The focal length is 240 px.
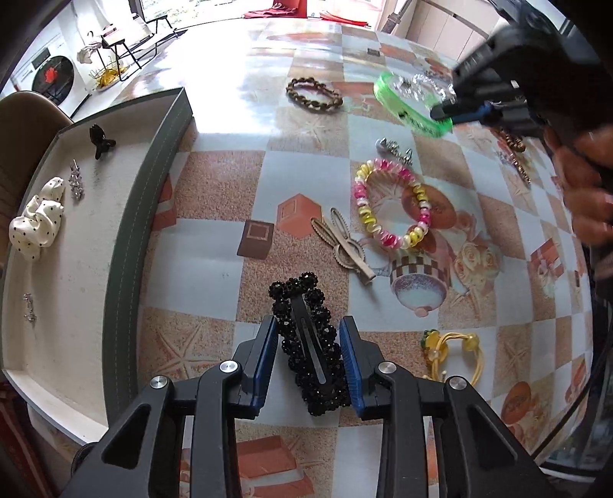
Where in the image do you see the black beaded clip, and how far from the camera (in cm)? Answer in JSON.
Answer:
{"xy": [306, 344], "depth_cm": 11.6}

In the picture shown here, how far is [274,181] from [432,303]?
14.2cm

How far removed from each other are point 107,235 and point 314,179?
0.170 metres

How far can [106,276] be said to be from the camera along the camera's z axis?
0.126m

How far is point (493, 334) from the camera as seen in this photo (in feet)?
0.468

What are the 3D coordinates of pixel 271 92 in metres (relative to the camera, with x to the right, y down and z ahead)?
(-0.039, -0.175, 0.197)

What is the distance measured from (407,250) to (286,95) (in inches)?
7.44

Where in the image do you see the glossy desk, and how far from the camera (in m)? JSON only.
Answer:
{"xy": [229, 91], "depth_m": 0.194}

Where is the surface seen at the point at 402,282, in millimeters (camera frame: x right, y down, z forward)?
(62, 14, 148)

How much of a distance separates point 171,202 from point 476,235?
25.1 centimetres

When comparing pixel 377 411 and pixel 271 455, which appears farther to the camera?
pixel 271 455

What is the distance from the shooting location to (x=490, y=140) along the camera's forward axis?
8.62 inches

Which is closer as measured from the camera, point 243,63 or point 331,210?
point 331,210

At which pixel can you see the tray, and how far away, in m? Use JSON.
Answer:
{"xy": [127, 245], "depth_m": 0.114}

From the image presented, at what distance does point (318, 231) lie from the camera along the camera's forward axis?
0.153 m

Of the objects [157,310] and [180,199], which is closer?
[157,310]

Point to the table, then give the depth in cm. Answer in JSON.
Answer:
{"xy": [229, 184], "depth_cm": 15.9}

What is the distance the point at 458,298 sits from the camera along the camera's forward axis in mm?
149

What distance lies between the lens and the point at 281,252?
0.485ft

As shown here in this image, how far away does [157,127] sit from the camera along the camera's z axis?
0.169m

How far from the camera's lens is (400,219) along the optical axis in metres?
0.163
